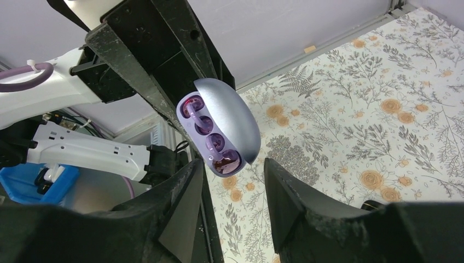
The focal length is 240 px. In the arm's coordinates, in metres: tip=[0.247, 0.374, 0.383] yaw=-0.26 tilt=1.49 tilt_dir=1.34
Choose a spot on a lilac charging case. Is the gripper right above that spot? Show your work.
Lilac charging case: at (232, 123)
Spot straight below the gripper: (237, 168)
Gap right in the picture ≈ 0.010 m, ignoring height (the point only appears left of the landing spot because of the viewpoint)
Gap up in the picture ≈ 0.012 m
Picture right, in the arm's axes = (cos(yaw), sin(yaw)) = (cos(-0.26), sin(-0.26)) = (0.966, -0.257)
Picture up, in the arm's axes = (-sin(yaw), cos(yaw)) = (0.257, 0.966)
Move = gap right * picture right + gap up * picture up = 0.010 * (0.966, -0.257) + 0.012 * (0.257, 0.966) = (0.013, 0.009) m
Target = tip + move = (0.247, 0.374) + (0.013, 0.009) = (0.260, 0.383) m
Distance to move = sqrt(0.013^2 + 0.009^2) = 0.016 m
Lined up (within 0.02 m)? 0.016 < 0.02, so yes
